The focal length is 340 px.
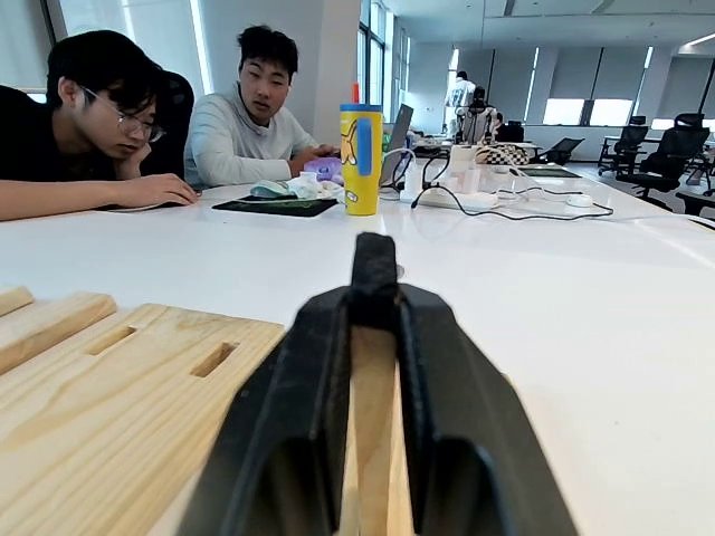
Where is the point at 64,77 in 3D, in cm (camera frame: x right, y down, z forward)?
(-58.9, -40.4, 65.6)

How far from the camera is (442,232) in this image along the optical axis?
0.500 m

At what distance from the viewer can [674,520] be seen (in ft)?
0.442

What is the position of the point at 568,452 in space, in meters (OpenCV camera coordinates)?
(0.098, 0.082, 0.163)

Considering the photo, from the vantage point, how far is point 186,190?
2.226 ft

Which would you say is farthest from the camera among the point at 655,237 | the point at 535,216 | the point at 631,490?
the point at 535,216

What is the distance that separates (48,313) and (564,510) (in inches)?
12.11

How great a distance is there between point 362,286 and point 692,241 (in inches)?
23.22

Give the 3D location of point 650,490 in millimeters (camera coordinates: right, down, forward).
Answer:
(125, 91, 147)

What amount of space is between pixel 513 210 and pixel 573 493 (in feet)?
1.817

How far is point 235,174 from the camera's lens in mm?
907

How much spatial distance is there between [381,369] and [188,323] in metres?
0.195

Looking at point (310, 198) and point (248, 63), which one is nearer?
point (310, 198)

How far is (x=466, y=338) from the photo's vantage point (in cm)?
7.0

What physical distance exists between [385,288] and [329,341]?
0.022 m

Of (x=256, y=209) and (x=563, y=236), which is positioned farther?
(x=256, y=209)

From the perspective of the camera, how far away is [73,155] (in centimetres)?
73.9

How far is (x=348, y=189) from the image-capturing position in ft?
1.974

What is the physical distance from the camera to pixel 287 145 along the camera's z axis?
115.6 centimetres

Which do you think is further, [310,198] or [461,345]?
[310,198]

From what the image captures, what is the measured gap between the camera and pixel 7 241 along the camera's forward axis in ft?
1.438

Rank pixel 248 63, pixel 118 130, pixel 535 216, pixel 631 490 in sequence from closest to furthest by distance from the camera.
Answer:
pixel 631 490
pixel 535 216
pixel 118 130
pixel 248 63

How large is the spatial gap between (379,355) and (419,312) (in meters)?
0.019
